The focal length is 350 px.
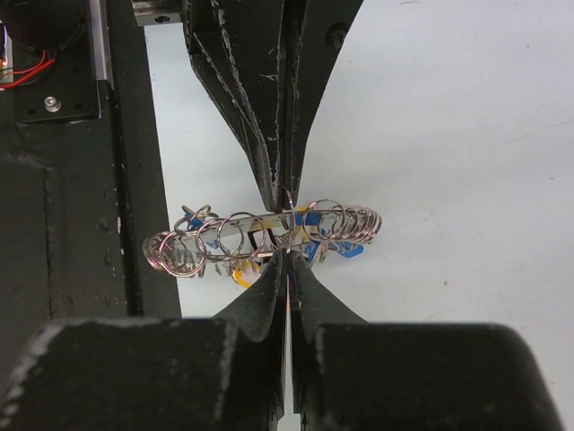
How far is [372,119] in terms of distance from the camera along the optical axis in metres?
0.375

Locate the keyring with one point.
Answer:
[260, 232]

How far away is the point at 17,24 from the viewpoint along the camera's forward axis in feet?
1.005

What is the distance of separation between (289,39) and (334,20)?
0.65 inches

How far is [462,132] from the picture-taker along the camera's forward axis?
1.260ft

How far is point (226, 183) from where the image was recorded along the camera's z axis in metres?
0.338

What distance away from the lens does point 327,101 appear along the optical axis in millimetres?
374

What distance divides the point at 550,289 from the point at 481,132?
0.178 metres

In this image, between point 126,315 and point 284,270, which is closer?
point 284,270

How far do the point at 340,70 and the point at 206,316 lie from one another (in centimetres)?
29.1

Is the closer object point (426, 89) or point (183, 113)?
point (183, 113)

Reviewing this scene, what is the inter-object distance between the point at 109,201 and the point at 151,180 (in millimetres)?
41

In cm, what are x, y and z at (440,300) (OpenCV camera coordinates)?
(14.4, 7.9, 33.5)

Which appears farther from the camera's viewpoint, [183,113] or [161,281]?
[183,113]

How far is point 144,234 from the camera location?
12.54 inches

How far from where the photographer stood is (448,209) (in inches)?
14.15

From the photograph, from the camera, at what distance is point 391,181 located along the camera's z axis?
36.0 centimetres

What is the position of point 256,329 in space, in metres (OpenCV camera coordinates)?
(-0.007, 0.023, 0.070)
